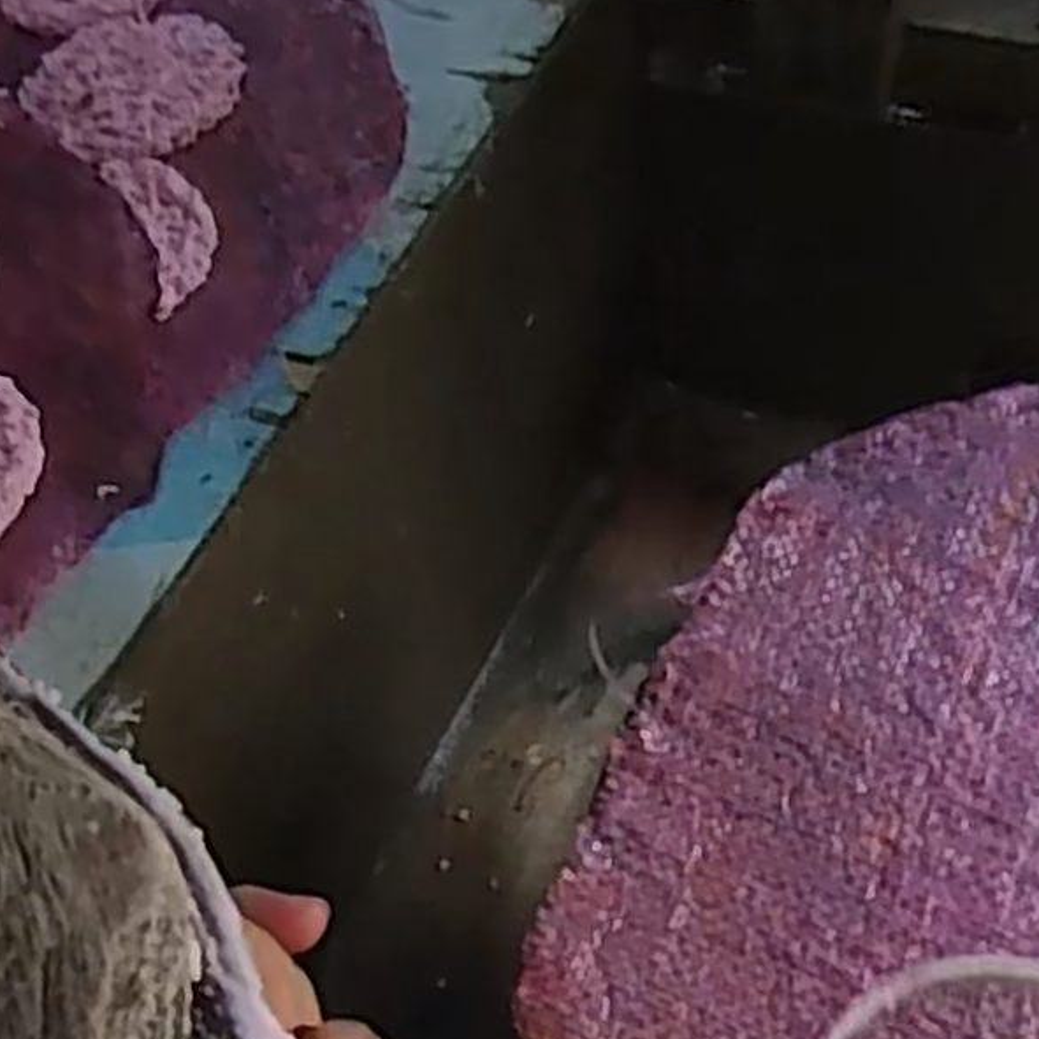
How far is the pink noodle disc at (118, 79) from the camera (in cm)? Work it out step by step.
Edge pixels: (18, 92), (246, 72)
Actual size ≈ 8.2 cm
Apparent size = √((246 − 18)² + (92 − 72)²) = 229 px
Focal length ≈ 1360 px
Distance = focal length × actual size / apparent size = 1360 × 8.2 / 229 = 48.7 cm
